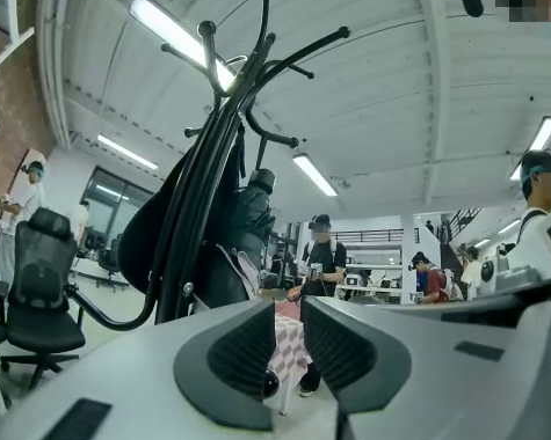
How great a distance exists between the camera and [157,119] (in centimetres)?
213.2

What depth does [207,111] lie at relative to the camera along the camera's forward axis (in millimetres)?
1967

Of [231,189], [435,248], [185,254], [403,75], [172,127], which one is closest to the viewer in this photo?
[185,254]

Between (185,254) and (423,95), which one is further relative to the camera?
(423,95)

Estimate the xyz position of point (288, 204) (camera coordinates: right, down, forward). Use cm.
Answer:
(32.4, -40.0, 444.0)

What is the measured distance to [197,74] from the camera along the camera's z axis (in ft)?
4.784

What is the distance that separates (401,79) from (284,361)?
8.219 feet

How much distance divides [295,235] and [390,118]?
3.569 meters

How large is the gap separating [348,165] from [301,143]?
87.2 cm

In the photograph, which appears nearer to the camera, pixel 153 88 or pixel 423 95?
pixel 423 95

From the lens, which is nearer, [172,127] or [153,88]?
[153,88]

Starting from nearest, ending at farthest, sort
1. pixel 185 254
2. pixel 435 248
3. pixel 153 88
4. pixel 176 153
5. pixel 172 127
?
pixel 185 254 → pixel 153 88 → pixel 172 127 → pixel 176 153 → pixel 435 248

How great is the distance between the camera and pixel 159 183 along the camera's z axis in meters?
4.072

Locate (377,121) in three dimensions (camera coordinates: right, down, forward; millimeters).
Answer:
(1181, -1153, 1676)

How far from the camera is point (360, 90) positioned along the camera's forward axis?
1392 millimetres

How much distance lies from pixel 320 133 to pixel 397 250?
2877 millimetres

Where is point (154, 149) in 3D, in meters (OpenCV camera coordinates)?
(-2.263, -1.282, 2.790)

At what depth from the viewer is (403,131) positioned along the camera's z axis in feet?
5.569

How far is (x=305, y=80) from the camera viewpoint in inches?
55.90

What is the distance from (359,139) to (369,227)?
2278mm

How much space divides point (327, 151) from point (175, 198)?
8.319ft

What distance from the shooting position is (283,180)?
3.350 meters

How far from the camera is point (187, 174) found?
20.6 cm
